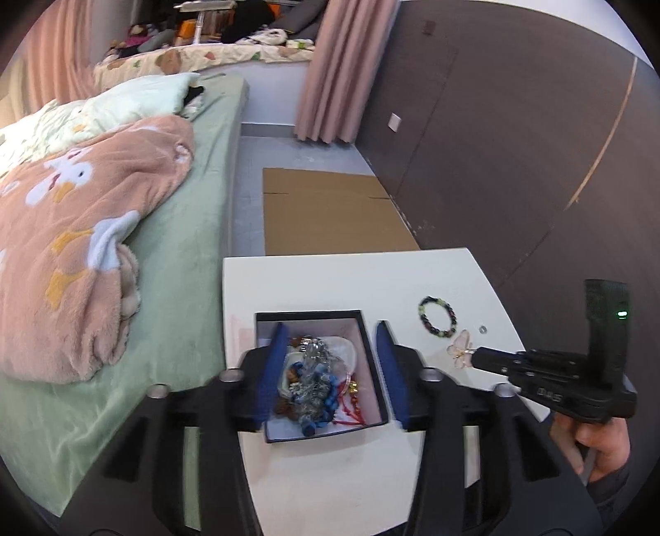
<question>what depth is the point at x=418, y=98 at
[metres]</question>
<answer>1.024 metres.</answer>
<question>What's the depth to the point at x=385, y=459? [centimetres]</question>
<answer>20.2 centimetres.</answer>
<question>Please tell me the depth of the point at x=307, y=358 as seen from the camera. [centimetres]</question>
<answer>23.1 centimetres.</answer>
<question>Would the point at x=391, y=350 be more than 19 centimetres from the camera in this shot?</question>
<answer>No.</answer>
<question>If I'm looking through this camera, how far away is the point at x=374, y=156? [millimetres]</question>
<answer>1495 millimetres.</answer>
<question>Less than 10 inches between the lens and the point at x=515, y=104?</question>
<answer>No.</answer>
